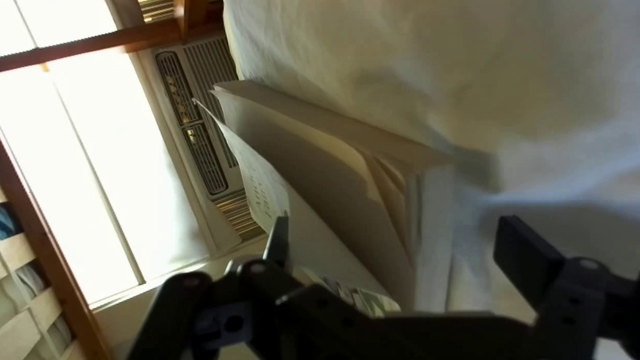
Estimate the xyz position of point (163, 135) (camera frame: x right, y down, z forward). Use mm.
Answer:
(-447, -129, 1085)

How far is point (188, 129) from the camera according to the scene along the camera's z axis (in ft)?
3.65

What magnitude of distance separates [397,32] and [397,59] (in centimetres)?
1.0

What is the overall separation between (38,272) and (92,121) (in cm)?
40.6

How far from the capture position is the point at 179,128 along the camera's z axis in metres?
1.10

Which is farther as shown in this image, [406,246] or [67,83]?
[67,83]

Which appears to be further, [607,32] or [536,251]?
[536,251]

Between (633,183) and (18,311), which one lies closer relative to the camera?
(633,183)

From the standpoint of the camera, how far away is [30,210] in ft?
3.04

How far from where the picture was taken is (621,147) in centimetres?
12.1

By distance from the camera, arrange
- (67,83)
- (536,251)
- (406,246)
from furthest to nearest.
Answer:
1. (67,83)
2. (406,246)
3. (536,251)

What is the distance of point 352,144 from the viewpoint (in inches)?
6.26

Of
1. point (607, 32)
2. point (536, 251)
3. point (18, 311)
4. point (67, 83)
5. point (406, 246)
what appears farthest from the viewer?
point (67, 83)

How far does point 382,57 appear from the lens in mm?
144

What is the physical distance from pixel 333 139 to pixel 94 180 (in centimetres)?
107.8

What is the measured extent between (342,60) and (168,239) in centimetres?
106.9

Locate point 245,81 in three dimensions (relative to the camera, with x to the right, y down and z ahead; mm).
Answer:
(-54, -72, 276)

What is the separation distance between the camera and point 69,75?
3.326 feet

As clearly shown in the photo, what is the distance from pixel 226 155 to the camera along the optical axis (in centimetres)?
113.9

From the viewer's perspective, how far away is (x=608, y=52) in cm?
10.6

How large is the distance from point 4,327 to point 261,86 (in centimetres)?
77.9

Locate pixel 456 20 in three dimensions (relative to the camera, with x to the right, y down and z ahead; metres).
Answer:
(0.044, -0.052, 0.122)
